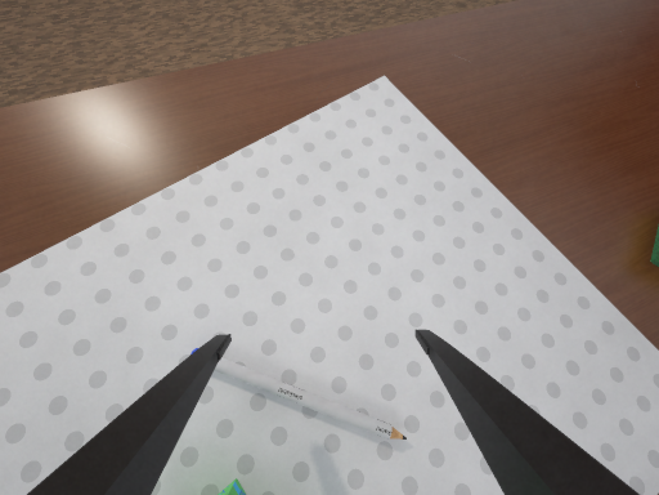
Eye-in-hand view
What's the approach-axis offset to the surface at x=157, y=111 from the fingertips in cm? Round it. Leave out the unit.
13
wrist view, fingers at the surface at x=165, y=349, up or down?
down
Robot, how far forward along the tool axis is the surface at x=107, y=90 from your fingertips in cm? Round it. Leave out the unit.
14
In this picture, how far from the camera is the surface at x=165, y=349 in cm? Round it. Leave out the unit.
19
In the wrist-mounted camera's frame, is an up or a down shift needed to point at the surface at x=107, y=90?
up
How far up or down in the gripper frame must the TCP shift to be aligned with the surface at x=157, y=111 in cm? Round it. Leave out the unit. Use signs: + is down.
-14
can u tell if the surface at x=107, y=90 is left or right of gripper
left
